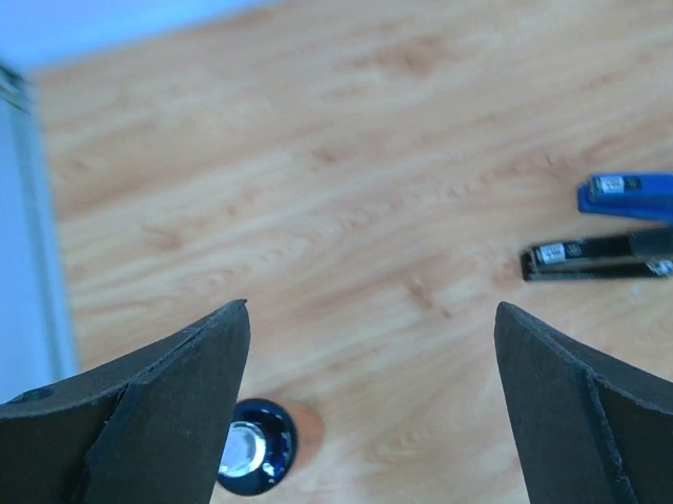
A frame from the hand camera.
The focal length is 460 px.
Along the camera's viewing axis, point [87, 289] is 466 mm out.
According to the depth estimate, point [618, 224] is 439 mm from the camera.
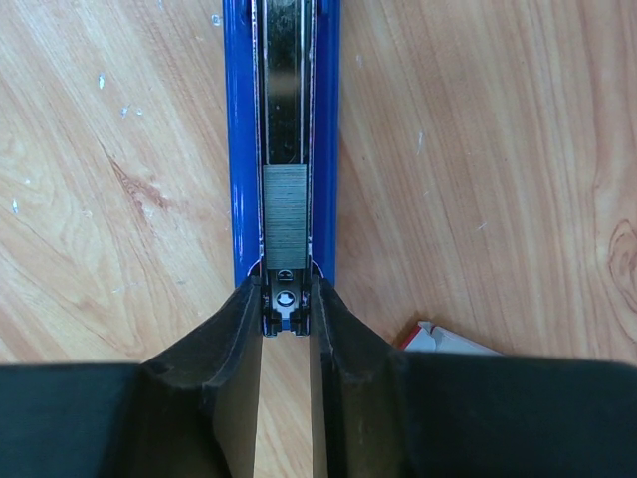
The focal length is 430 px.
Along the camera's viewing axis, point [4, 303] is 152 mm out.
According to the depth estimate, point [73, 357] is 165 mm from the camera.
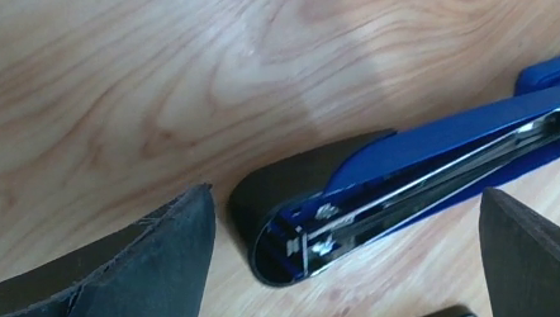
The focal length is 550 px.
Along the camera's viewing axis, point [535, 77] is 212 mm out.
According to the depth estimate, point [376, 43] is 172 mm from the camera.
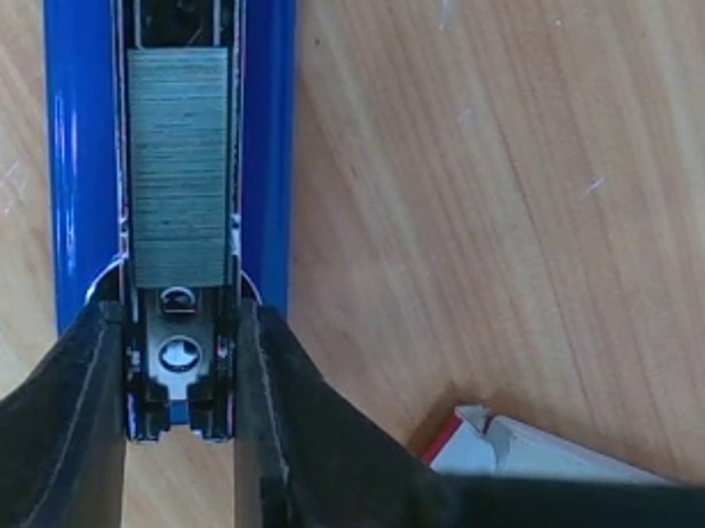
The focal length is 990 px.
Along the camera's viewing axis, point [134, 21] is 112 mm out.
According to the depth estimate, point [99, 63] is 121 mm from the camera.
